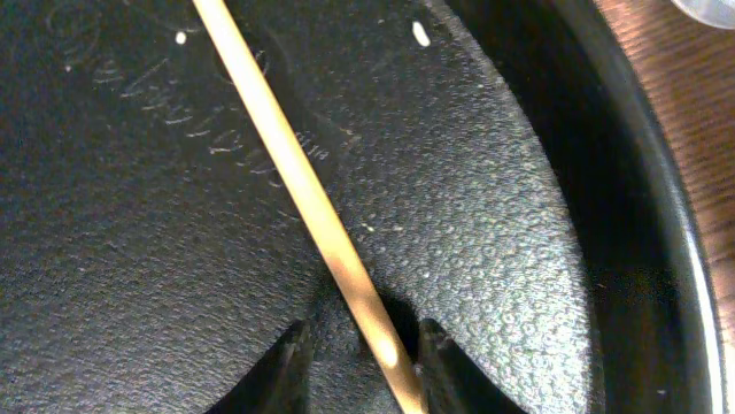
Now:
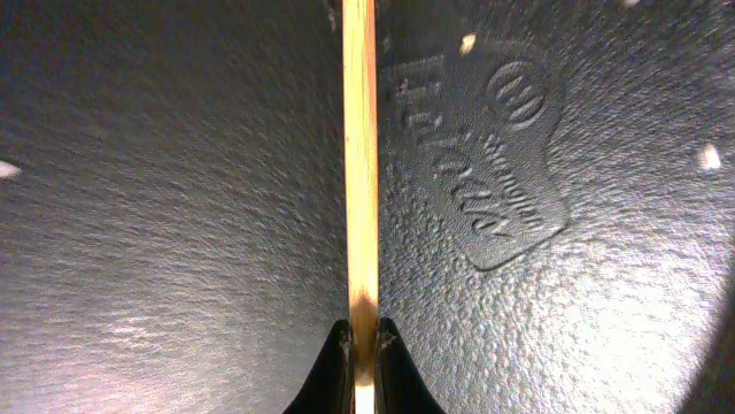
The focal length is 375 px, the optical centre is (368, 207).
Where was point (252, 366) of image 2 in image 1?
out of view
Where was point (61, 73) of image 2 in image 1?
out of view
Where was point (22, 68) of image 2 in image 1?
out of view
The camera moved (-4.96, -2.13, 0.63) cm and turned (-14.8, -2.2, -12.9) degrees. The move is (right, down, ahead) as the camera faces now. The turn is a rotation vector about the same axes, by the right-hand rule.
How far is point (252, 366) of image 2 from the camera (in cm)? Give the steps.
Match in image 1: out of view, so can't triangulate
Estimated depth ~ 10.9 cm
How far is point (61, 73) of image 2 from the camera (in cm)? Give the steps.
Match in image 1: out of view, so can't triangulate
Estimated depth ~ 8.6 cm
